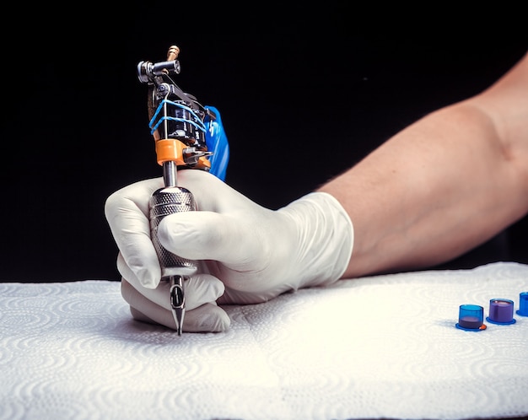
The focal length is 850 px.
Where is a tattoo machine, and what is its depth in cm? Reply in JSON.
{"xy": [175, 154], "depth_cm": 49.0}
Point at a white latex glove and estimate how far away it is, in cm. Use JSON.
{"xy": [227, 247], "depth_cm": 49.1}
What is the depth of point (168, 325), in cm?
52.5
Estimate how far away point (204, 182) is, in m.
0.526
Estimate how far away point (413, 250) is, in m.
0.718
